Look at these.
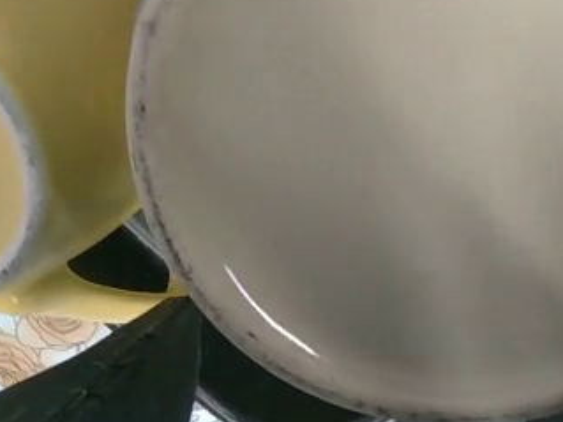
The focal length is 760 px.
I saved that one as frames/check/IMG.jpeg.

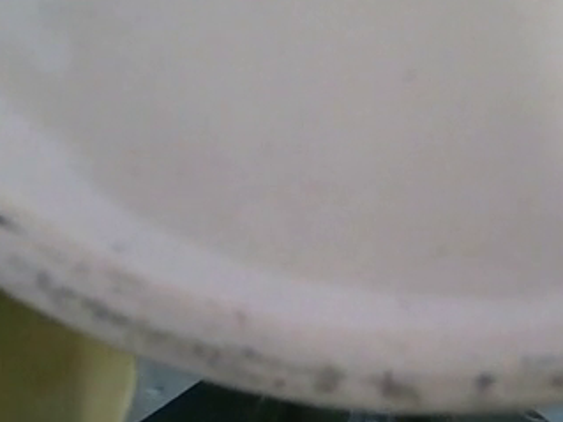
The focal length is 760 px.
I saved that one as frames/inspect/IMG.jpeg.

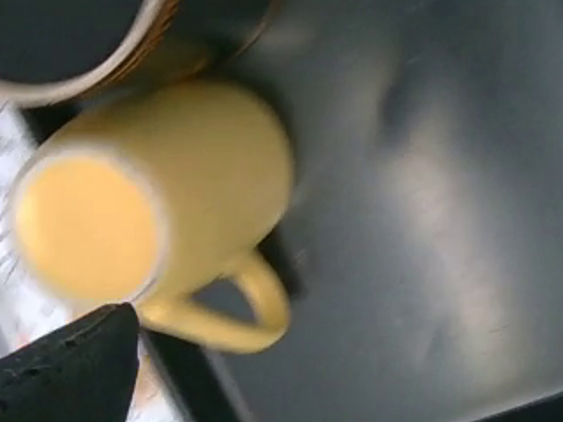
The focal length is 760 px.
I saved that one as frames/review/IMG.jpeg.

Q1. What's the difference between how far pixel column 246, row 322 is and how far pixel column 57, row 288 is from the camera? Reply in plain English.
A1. Compared with pixel column 57, row 288, pixel column 246, row 322 is farther from the lens by 10.2 cm.

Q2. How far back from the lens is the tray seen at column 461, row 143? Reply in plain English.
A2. From where the picture was taken, the tray seen at column 461, row 143 is about 30.9 cm away.

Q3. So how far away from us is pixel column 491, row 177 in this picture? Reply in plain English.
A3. Along the camera's viewing axis, pixel column 491, row 177 is 30.9 cm out.

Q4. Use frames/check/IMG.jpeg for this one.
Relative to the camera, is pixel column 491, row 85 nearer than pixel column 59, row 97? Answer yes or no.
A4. Yes

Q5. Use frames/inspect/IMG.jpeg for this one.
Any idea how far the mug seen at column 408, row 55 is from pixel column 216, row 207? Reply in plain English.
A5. The actual distance between the mug seen at column 408, row 55 and pixel column 216, row 207 is close to 2.8 cm.

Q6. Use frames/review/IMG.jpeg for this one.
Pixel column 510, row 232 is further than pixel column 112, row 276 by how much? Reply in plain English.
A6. Along the optical axis, pixel column 510, row 232 lies beyond pixel column 112, row 276 by 6.4 cm.

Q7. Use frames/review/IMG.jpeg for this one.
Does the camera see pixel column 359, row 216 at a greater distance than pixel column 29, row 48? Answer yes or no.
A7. Yes

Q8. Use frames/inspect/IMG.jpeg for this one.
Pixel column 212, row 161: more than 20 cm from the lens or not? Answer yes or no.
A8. No

